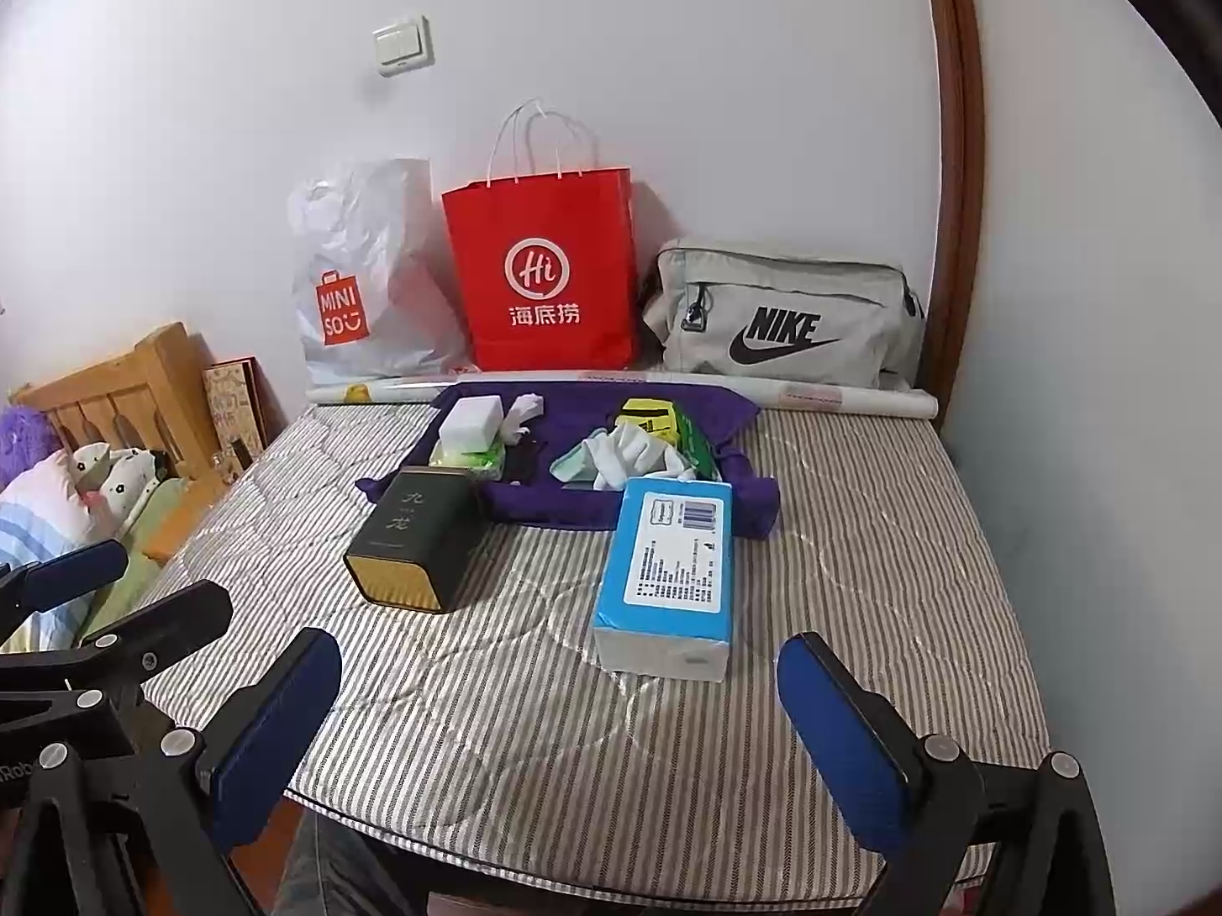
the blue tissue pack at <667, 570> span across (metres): 0.089
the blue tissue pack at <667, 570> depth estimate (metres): 0.348
